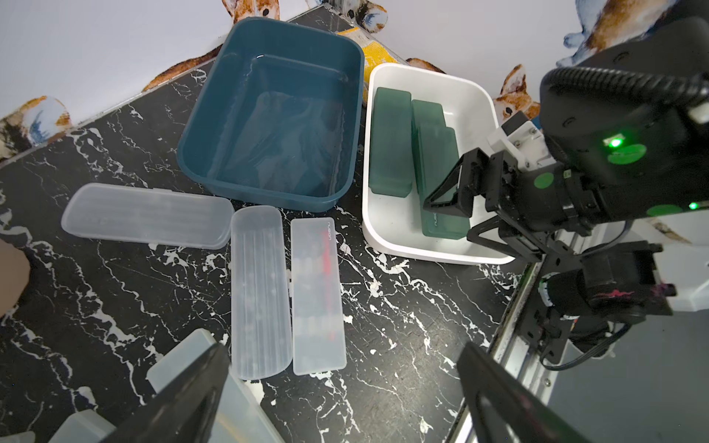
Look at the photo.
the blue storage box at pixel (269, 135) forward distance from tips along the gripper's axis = 40.2 centimetres
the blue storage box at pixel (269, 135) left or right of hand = left
